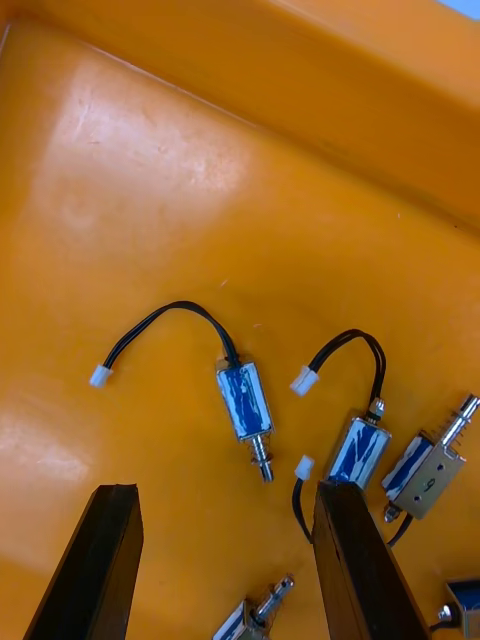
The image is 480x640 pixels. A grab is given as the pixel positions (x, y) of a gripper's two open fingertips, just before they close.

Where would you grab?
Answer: [[50, 337], [165, 393]]

